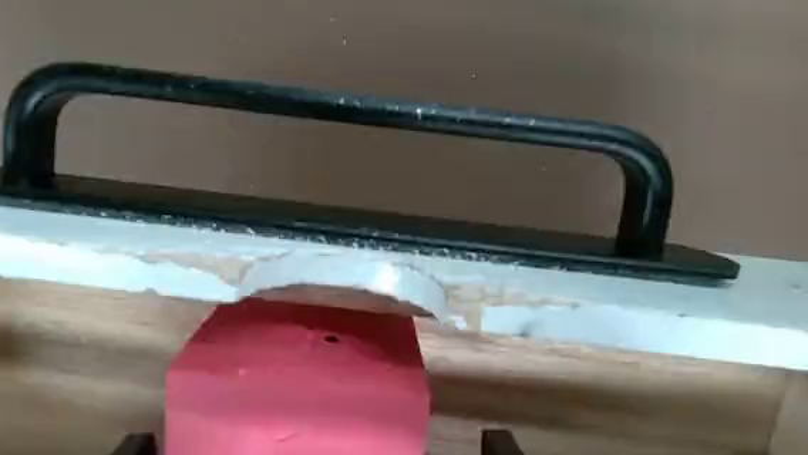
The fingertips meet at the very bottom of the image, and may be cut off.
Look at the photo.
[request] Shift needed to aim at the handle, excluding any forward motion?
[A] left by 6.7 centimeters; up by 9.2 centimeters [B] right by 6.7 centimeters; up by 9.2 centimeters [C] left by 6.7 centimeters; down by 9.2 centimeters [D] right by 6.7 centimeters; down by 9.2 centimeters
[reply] A
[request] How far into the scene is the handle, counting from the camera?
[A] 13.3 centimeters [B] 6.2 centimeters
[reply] A
